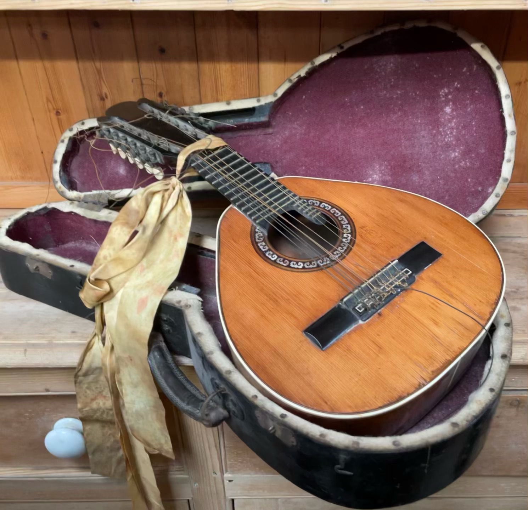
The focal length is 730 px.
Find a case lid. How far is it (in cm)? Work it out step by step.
Pixel: (354, 122)
Edge pixels: (56, 160), (509, 103)
Size in the image = √((509 − 56)² + (160 − 103)²) = 457 px
True size ≈ 73.1 cm
Distance from the camera = focal length × true size ÷ size in the image = 730 × 73.1 ÷ 457 = 116.8 cm
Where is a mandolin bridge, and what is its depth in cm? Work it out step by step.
Pixel: (370, 296)
Edge pixels: (311, 341), (433, 248)
Size in the image = √((433 − 311)² + (341 − 248)²) = 153 px
True size ≈ 18.8 cm
Distance from the camera = focal length × true size ÷ size in the image = 730 × 18.8 ÷ 153 = 89.7 cm
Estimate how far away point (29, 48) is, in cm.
123.7
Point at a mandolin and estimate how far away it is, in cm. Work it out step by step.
Pixel: (337, 287)
Edge pixels: (106, 119), (461, 375)
Size in the image = √((461 − 106)² + (375 − 119)²) = 438 px
True size ≈ 54.9 cm
Distance from the camera = focal length × true size ÷ size in the image = 730 × 54.9 ÷ 438 = 91.5 cm
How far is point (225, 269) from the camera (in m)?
0.970
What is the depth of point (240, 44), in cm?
122.4
